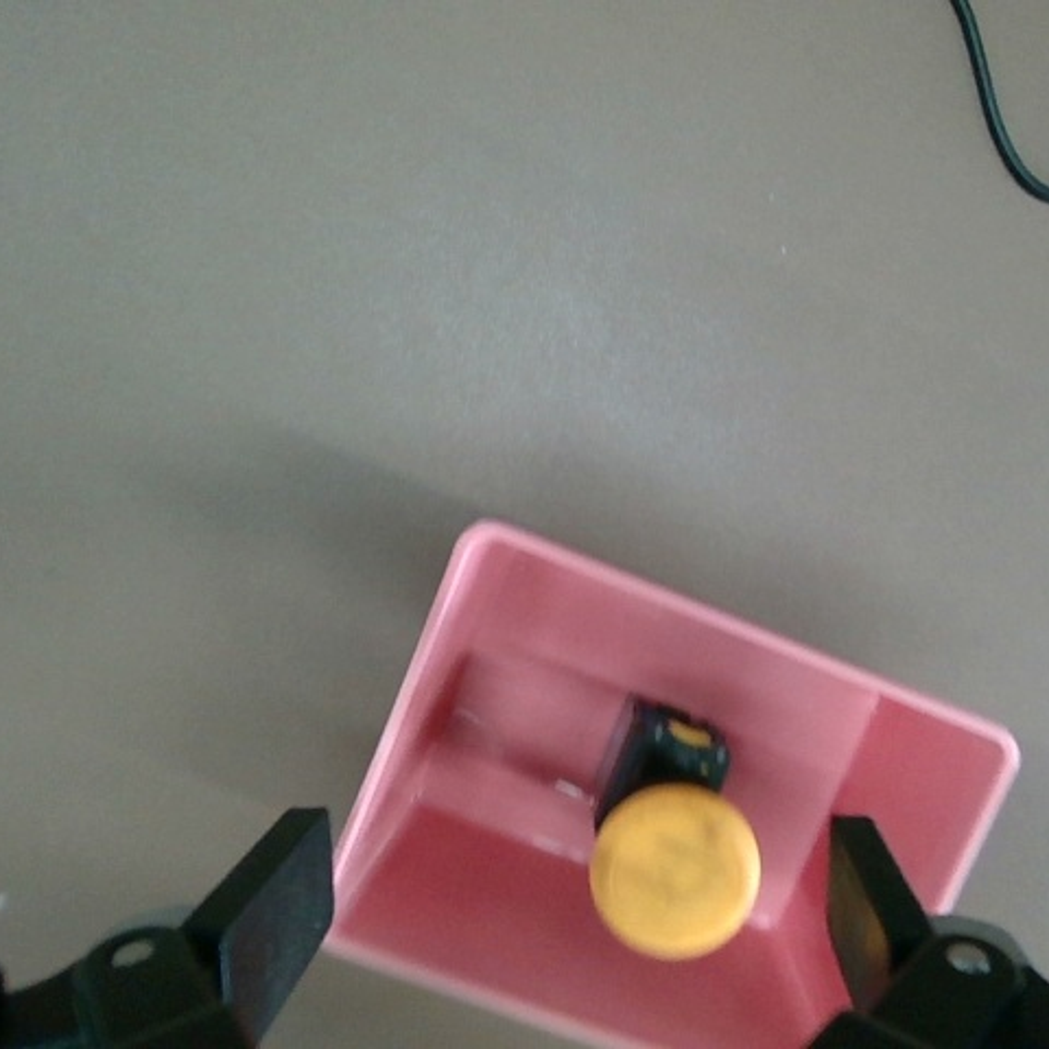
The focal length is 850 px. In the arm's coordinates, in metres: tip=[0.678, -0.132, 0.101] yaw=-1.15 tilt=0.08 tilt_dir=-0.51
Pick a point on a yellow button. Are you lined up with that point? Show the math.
Yellow button: pixel (678, 862)
Going straight down, the gripper lands at: (584, 696)
Gap right in the picture ~ 0.021 m
Gap up in the picture ~ -0.017 m
Picture right, in the arm's axes = (cos(yaw), sin(yaw)) = (cos(-1.15), sin(-1.15)) = (0.408, -0.913)
Picture up, in the arm's axes = (-sin(yaw), cos(yaw)) = (0.913, 0.408)
Move = gap right * picture right + gap up * picture up = 0.021 * (0.408, -0.913) + (-0.017) * (0.913, 0.408) = (-0.007, -0.026) m
Target = tip + move = (0.678, -0.132) + (-0.007, -0.026) = (0.671, -0.158) m
Distance to move = sqrt((-0.007)**2 + (-0.026)**2) = 0.027 m
Lined up (within 0.02 m)? 0.027 >= 0.02, so no
